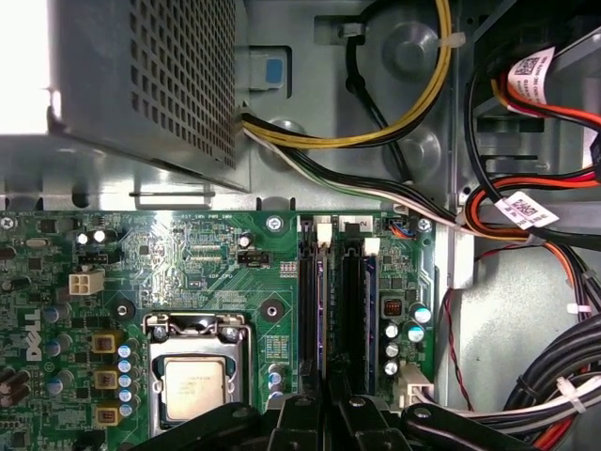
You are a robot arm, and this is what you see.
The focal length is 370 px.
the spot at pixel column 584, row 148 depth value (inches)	7
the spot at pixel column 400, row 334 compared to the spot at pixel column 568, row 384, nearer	spot at pixel column 568, row 384
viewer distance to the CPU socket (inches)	7
